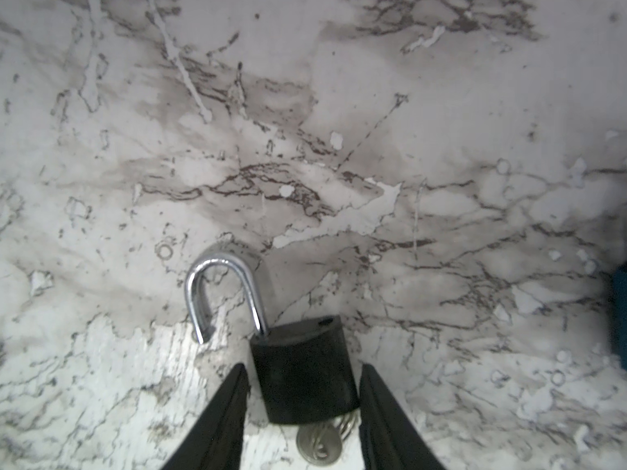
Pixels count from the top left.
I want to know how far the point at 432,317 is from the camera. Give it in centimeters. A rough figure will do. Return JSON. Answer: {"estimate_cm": 10}
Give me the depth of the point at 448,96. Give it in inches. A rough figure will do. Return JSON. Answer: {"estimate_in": 4}
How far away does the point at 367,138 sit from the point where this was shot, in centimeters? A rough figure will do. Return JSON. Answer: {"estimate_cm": 9}
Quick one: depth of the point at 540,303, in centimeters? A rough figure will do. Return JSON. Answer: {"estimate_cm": 10}
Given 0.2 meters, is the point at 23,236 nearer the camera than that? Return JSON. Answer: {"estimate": true}
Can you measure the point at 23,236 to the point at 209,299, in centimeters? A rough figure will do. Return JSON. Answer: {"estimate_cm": 7}
